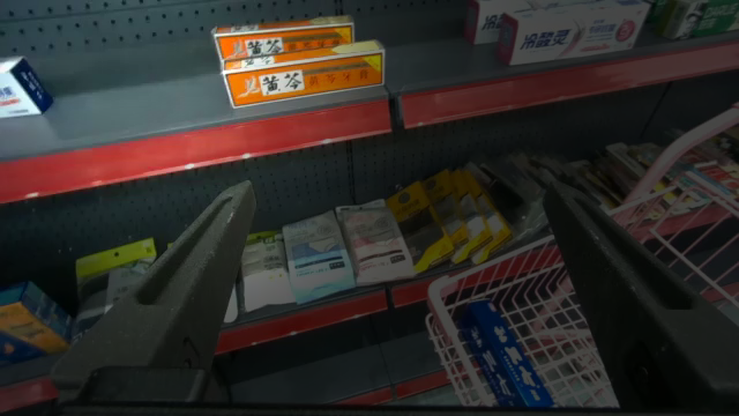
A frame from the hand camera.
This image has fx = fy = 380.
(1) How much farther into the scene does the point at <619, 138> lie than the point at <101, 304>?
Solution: 39.3 cm.
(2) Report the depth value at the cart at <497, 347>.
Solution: 48.7 cm.
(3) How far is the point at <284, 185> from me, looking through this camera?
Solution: 91.5 cm.
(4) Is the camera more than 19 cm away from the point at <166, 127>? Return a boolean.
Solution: True
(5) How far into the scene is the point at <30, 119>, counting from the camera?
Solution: 45.6 cm.
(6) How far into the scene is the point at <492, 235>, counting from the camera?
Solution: 78.0 cm.
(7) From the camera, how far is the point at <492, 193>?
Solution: 89.8 cm.
